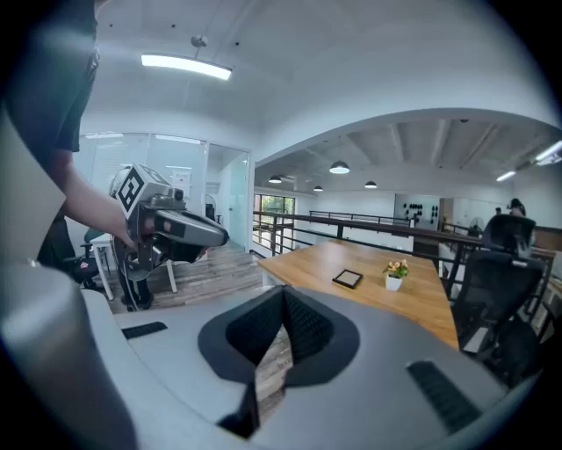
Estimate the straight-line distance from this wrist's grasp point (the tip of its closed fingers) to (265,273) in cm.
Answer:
77.6

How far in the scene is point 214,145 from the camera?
224.8 cm

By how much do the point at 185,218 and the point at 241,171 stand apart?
3131mm

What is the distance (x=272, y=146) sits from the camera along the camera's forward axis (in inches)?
95.46

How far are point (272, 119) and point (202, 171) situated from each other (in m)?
1.808

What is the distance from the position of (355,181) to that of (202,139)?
19.222 feet

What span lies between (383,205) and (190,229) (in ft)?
22.154

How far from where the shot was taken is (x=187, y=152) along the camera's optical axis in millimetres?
1959

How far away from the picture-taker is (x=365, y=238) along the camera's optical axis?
541.2 centimetres

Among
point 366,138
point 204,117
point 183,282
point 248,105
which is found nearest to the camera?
point 183,282

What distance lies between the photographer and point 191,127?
72.95 inches

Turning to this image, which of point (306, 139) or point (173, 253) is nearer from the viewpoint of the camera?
point (173, 253)

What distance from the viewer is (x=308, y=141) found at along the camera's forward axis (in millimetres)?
1820

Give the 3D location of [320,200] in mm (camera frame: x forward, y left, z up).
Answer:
(7110, -2076, 1093)

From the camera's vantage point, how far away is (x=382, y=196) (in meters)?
5.048

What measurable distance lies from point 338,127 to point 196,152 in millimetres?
2416

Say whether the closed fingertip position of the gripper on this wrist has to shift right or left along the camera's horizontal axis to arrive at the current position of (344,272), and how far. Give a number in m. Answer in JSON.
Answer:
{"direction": "right", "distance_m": 0.349}

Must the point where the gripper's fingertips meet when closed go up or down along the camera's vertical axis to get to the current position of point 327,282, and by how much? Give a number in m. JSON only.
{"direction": "down", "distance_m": 0.247}

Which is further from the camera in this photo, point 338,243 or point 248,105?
point 248,105

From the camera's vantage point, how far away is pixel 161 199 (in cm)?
16.4

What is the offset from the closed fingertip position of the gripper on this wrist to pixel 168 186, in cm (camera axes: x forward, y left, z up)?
(8.1, 19.5, 11.3)

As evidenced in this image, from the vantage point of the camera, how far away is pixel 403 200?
4741 mm

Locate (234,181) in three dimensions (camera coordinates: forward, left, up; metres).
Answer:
(3.257, 1.258, 1.018)

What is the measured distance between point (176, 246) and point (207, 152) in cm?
270.1

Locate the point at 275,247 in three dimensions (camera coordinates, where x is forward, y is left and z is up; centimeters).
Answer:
(269.6, 14.8, -55.3)

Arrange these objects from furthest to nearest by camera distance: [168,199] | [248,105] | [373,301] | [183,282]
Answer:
[248,105], [183,282], [373,301], [168,199]

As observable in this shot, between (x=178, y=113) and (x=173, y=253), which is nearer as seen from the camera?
(x=173, y=253)
